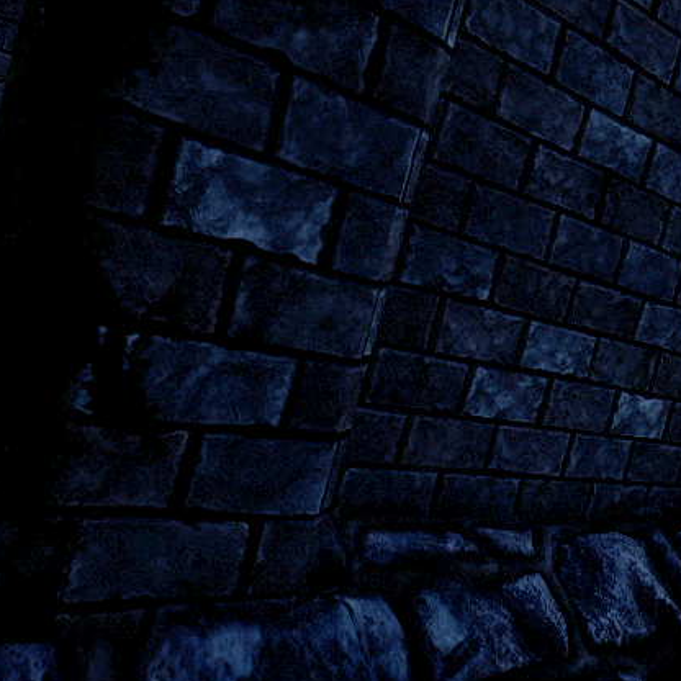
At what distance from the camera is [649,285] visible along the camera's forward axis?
2039 millimetres

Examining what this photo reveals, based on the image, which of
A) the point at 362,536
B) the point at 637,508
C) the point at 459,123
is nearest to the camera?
the point at 459,123

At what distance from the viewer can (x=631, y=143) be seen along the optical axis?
71.5 inches

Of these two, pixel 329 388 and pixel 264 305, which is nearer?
pixel 264 305

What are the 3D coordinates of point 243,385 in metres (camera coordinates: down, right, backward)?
(0.08, -0.20, -1.11)

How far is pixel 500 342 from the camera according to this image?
1.78 metres

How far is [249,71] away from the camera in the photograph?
0.94 metres

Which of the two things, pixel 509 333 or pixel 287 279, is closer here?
pixel 287 279

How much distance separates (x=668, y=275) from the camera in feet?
6.82

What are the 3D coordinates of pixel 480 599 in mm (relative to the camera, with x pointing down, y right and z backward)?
(732, 403, -1640)

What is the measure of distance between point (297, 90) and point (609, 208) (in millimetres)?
1363

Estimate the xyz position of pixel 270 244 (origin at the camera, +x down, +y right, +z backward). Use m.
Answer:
(-0.20, -0.14, -1.05)

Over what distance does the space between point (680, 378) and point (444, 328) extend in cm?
127

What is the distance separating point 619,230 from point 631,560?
1.20 m

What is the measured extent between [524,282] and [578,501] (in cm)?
95

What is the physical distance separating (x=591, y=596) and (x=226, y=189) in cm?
177

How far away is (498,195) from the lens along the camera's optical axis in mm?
1623

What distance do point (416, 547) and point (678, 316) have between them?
1.45 m

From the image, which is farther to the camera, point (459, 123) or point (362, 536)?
point (362, 536)

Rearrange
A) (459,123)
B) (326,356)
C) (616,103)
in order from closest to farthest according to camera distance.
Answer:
(326,356)
(459,123)
(616,103)

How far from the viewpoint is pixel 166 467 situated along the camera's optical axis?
1.08 m

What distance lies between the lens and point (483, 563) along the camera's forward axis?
5.69 feet

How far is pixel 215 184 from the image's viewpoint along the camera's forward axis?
38.2 inches
